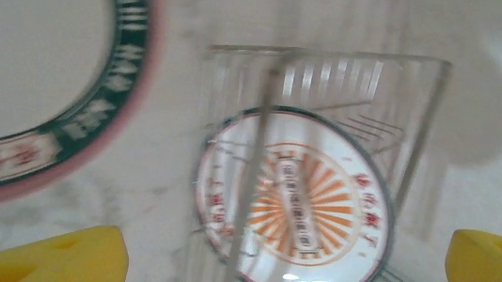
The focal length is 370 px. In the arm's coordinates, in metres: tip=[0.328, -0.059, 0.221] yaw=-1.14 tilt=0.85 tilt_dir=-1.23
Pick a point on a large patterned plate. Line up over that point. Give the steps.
Large patterned plate: at (318, 237)
Going straight down, the gripper lands at: (30, 56)
Error right in the picture: about 0.129 m
Error up in the picture: about -0.167 m
Picture right, in the arm's axes = (cos(yaw), sin(yaw)) = (cos(-1.14), sin(-1.14)) = (0.418, -0.909)
Picture up, in the arm's axes = (-sin(yaw), cos(yaw)) = (0.909, 0.418)
Move = error right * picture right + error up * picture up = 0.129 * (0.418, -0.909) + (-0.167) * (0.909, 0.418) = (-0.098, -0.187) m
New position = tip + move = (0.328, -0.059) + (-0.098, -0.187) = (0.230, -0.246) m
Length of the move = sqrt((-0.098)^2 + (-0.187)^2) = 0.211 m
Already lined up (within 0.02 m)? 0.211 >= 0.02, so no
